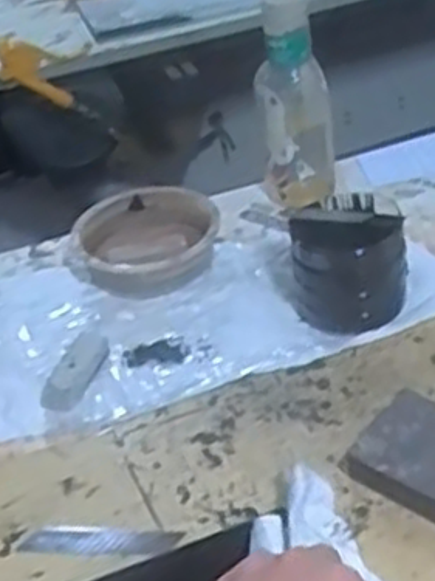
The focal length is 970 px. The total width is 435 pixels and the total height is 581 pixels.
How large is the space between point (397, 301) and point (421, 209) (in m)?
0.18

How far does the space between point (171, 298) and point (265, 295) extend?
0.272ft

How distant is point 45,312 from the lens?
0.87 m

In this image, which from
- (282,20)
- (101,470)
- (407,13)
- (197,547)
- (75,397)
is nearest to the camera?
(197,547)

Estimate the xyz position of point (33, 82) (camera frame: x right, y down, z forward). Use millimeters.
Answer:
(-241, -273, 1286)

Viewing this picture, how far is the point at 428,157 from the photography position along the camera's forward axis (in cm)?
99.3

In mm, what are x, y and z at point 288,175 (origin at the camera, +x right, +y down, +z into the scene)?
(68, -110, 926)

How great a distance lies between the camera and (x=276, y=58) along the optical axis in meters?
0.87

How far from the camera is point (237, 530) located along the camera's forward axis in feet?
2.03

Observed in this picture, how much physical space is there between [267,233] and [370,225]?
0.17 meters

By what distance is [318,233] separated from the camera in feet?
2.56

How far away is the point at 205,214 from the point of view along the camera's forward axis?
92.0cm

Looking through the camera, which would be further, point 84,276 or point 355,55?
point 355,55

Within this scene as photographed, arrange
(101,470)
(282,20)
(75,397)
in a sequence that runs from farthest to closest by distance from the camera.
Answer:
(282,20) > (75,397) > (101,470)

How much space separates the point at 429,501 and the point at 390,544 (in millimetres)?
37

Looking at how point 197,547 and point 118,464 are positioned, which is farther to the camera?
point 118,464

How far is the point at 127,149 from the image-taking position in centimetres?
179.6

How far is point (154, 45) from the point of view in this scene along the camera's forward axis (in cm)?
133.7

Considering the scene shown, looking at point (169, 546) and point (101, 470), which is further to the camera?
point (101, 470)

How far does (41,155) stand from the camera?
1462mm

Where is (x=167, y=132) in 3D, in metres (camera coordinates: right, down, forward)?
(-0.093, -0.297, 1.823)

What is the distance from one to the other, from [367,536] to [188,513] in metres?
0.12

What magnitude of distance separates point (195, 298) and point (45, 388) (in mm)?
153
